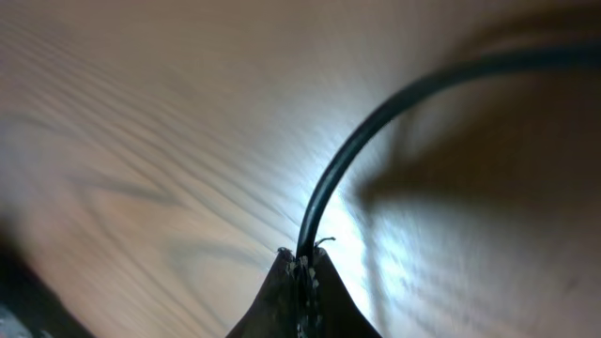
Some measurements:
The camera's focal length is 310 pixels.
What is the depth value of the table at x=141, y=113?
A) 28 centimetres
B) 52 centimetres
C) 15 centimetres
C

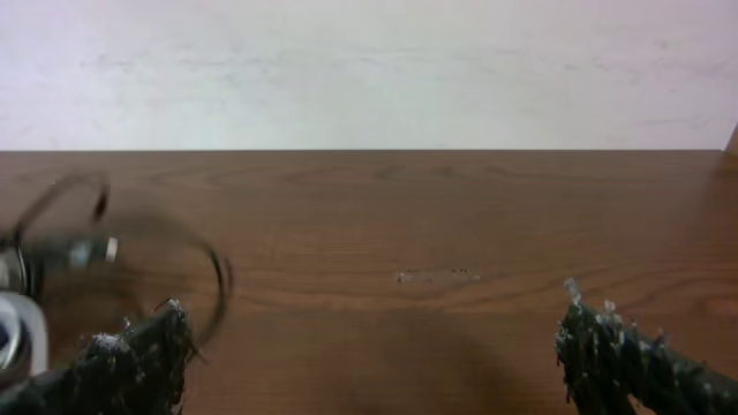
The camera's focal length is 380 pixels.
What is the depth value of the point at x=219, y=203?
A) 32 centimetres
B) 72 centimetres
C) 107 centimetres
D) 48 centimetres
D

